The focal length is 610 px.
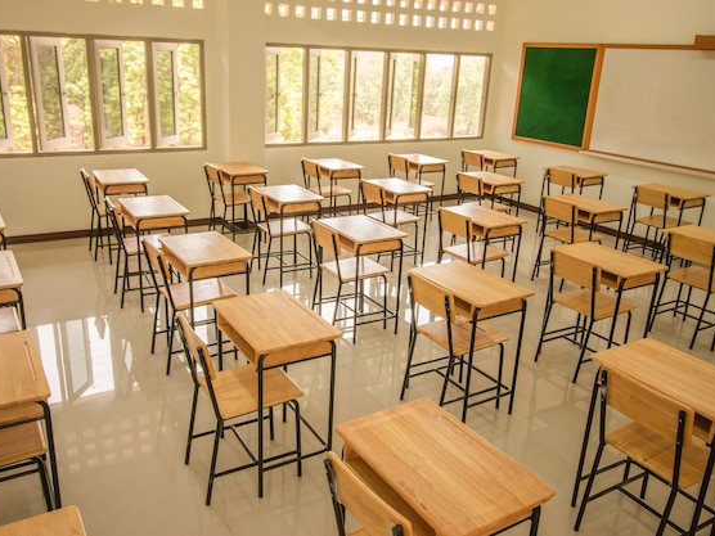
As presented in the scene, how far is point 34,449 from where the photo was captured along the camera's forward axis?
248cm

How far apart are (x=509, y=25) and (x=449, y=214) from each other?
5.26 m

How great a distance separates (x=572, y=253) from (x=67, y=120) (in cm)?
544

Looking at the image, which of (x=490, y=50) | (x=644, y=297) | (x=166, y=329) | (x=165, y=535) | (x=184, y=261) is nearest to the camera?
(x=165, y=535)

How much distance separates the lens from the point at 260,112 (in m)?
7.39

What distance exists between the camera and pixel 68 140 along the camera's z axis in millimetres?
6732

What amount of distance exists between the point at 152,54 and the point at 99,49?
0.57 m

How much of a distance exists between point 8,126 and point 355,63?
436cm

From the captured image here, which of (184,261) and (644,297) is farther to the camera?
(644,297)

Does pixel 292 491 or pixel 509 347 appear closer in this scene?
pixel 292 491

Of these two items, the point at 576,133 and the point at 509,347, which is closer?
the point at 509,347

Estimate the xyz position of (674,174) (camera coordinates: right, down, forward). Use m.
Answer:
(3.81, -1.13, 7.45)

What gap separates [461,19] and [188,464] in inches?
308

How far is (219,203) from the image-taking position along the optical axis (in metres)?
7.82

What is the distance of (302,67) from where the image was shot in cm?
799

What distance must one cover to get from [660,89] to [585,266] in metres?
4.34

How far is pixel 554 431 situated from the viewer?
3803mm

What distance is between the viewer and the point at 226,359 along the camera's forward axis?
14.5 feet

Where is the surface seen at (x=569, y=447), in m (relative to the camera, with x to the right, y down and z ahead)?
(1.25, 1.06, 3.65)

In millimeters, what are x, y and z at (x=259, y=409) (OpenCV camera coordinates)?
(-469, 674, 2910)

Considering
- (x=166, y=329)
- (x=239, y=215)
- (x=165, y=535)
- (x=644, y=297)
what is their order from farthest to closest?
(x=239, y=215) → (x=644, y=297) → (x=166, y=329) → (x=165, y=535)

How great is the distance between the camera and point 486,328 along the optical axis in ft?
13.1

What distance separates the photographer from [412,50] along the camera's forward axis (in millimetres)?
8716
